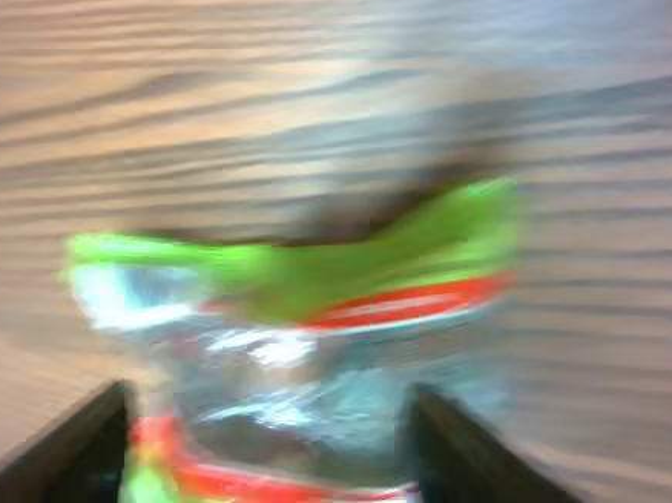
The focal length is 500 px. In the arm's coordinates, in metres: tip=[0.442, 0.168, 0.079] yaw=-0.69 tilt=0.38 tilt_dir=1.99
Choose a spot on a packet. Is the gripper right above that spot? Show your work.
Packet: pixel (295, 333)
Where the gripper would land: (335, 294)
Error right in the picture ~ -0.012 m
Error up in the picture ~ -0.014 m
Picture right, in the arm's axes = (cos(yaw), sin(yaw)) = (cos(-0.69), sin(-0.69)) = (0.771, -0.637)
Picture up, in the arm's axes = (-sin(yaw), cos(yaw)) = (0.637, 0.771)
Move = error right * picture right + error up * picture up = -0.012 * (0.771, -0.637) + (-0.014) * (0.637, 0.771) = (-0.018, -0.003) m
Goal = tip + move = (0.442, 0.168) + (-0.018, -0.003) = (0.424, 0.165) m
Distance to move = sqrt((-0.018)**2 + (-0.003)**2) = 0.018 m
Lined up (within 0.02 m)? 0.018 < 0.02, so yes
